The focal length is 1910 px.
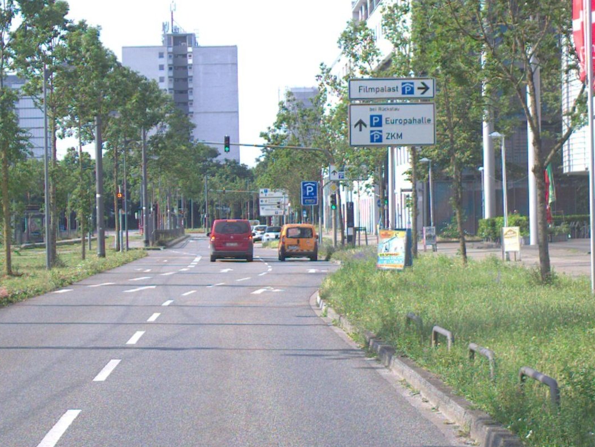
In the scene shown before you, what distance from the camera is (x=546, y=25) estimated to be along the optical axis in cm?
3861

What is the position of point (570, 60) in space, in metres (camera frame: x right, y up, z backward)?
(4.95, 2.94, -34.99)

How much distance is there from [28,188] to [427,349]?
3111 centimetres

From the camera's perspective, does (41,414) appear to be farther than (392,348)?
No

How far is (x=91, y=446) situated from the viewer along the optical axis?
44.1 ft

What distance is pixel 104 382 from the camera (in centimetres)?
1869

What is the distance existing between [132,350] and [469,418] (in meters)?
9.60

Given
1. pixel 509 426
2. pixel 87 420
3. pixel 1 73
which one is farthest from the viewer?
pixel 1 73

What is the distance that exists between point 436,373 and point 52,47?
1322 inches

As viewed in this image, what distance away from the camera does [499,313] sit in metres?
26.1

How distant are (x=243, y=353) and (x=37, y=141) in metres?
27.2

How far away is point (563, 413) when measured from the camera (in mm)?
13084

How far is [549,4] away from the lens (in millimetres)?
34894

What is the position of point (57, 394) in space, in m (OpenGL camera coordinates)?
(-2.20, -1.56, -17.50)

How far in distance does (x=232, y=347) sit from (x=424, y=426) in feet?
32.5

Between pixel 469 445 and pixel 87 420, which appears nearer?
pixel 469 445

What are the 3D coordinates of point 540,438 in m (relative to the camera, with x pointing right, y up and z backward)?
(1.58, -1.39, -12.47)

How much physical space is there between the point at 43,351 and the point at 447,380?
24.2 ft

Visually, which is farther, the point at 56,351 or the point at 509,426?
the point at 56,351

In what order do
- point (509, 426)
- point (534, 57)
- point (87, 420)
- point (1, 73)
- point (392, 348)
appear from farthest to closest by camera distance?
point (1, 73)
point (534, 57)
point (392, 348)
point (87, 420)
point (509, 426)

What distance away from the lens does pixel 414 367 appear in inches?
784

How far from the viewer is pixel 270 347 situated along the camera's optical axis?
24746 millimetres

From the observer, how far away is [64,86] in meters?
61.2
